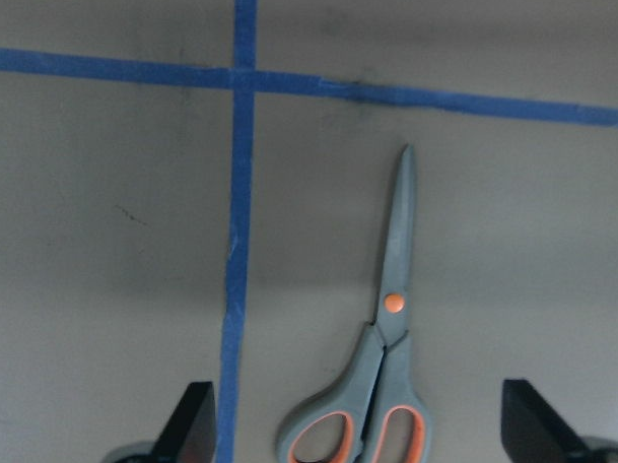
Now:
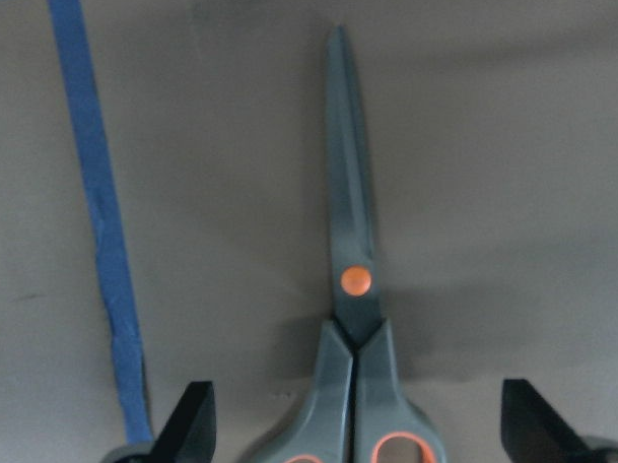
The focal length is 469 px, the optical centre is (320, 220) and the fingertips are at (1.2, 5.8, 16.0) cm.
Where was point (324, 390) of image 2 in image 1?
[360, 372]
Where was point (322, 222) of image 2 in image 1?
[378, 261]
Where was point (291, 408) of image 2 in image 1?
[334, 380]
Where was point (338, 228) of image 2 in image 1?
[388, 267]
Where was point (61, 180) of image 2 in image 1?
[217, 206]
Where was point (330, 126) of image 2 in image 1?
[396, 205]
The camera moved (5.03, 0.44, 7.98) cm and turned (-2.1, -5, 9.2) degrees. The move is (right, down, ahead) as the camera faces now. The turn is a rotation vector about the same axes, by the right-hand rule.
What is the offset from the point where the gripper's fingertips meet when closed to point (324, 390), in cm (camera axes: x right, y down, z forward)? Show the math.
Match in image 1: (360, 372)
Lens distortion: small
Without the rotation = (360, 372) rotated by (2.1, 5, -9.2) degrees = (423, 344)
Disparity in x = 423 - 324 = 99 px
Pixels from centre = 423 - 320 = 103 px
Depth = (focal length × move right - pixels from centre × move ahead) / disparity = (469 × 5.03 - 103 × 7.98) / 99 = (2359.07 - 821.94) / 99 = 1537.13 / 99 = 15.5 cm
Right of the camera = (x - centre x) × depth / focal length = (324 - 320) × 15.5 / 469 = 0.1 cm
Down from the camera = (y - centre y) × depth / focal length = (390 - 220) × 15.5 / 469 = 5.6 cm
Offset = (right, down, depth) - fingertips = (0.1, 5.6, 15.5) - (1.2, 5.8, 16.0) = (-1.1, -0.2, -0.5) cm
Is that point where the fingertips would close? yes
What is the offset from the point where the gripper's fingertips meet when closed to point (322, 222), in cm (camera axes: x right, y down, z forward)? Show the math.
Match in image 1: (378, 261)
Lens distortion: small
Without the rotation = (378, 261) rotated by (2.1, 5, -9.2) degrees = (424, 231)
Disparity in x = 424 - 322 = 102 px
Pixels from centre = 424 - 320 = 104 px
Depth = (focal length × move right - pixels from centre × move ahead) / disparity = (469 × 5.03 - 104 × 7.98) / 102 = (2359.07 - 829.92) / 102 = 1529.15 / 102 = 15.0 cm
Right of the camera = (x - centre x) × depth / focal length = (322 - 320) × 15.0 / 469 = 0.1 cm
Down from the camera = (y - centre y) × depth / focal length = (222 - 220) × 15.0 / 469 = 0.1 cm
Offset = (right, down, depth) - fingertips = (0.1, 0.1, 15.0) - (1.2, 5.8, 16.0) = (-1.1, -5.7, -1.0) cm
Is that point where the fingertips would close? no
